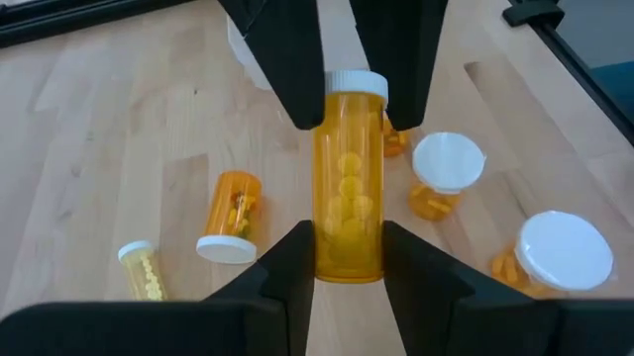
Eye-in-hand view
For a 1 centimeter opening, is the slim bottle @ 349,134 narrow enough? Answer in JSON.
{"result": false}
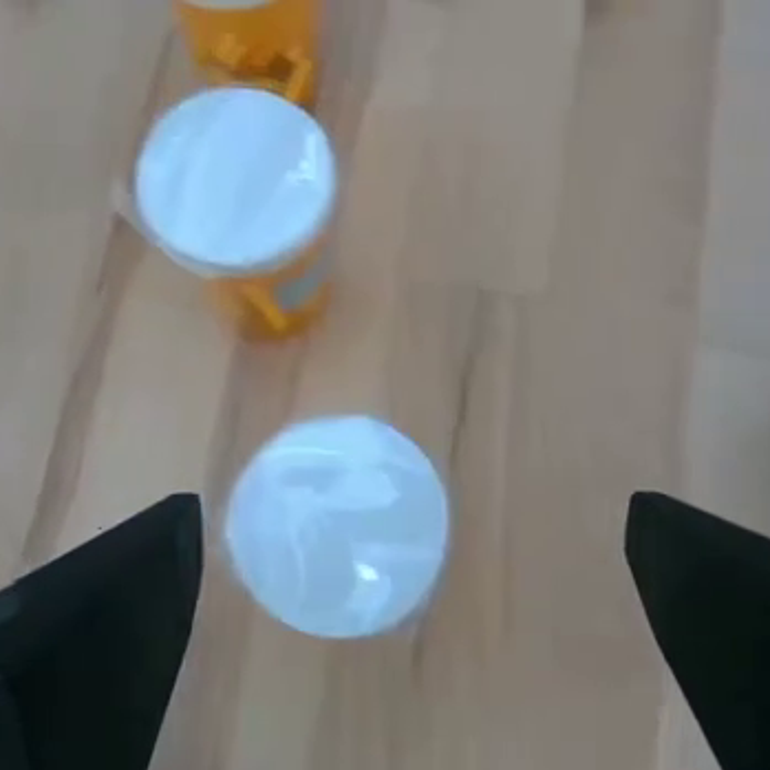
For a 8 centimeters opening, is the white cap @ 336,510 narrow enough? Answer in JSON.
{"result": true}
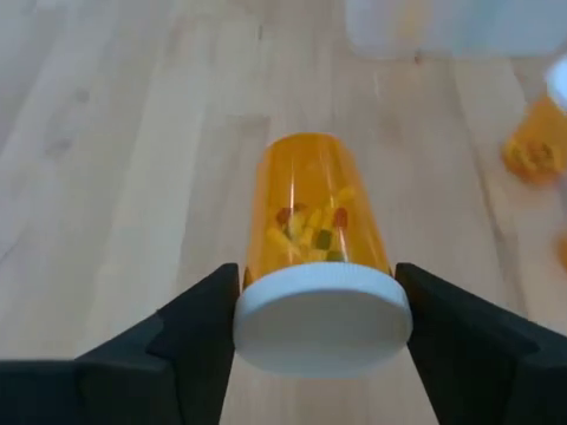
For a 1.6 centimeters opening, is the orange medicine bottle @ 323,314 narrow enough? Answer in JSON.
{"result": false}
